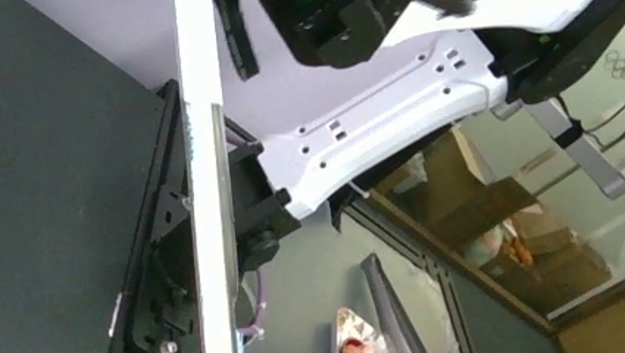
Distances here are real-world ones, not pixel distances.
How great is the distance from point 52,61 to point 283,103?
32.3 cm

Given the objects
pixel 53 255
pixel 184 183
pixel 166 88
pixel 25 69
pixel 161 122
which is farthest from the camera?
pixel 166 88

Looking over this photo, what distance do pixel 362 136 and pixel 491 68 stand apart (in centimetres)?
10.8

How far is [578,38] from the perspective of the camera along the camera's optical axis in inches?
18.01

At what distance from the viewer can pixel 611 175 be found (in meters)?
0.865

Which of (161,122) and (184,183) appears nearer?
(184,183)

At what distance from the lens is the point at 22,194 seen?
20.12 inches

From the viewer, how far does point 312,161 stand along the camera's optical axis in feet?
1.642

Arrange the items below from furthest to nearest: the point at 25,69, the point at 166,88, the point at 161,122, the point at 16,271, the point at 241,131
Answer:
1. the point at 241,131
2. the point at 166,88
3. the point at 161,122
4. the point at 25,69
5. the point at 16,271

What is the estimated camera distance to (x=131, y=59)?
2.582 feet

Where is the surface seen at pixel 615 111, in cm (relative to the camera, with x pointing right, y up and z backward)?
(135.3, 30.3, -306.5)

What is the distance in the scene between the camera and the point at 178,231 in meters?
0.570

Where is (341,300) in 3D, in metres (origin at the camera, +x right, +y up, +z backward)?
(0.032, -0.147, -0.789)

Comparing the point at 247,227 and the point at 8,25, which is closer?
the point at 247,227

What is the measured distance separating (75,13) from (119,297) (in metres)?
0.392

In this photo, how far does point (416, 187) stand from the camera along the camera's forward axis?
3417mm

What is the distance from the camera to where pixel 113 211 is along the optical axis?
1.918 feet

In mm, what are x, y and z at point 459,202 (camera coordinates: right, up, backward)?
(717, -122, -3323)

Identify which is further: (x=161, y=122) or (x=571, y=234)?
(x=571, y=234)

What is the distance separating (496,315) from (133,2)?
305.2cm

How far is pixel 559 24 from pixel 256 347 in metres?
0.384

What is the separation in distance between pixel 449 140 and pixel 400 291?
96.68 inches

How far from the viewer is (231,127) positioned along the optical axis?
852 millimetres
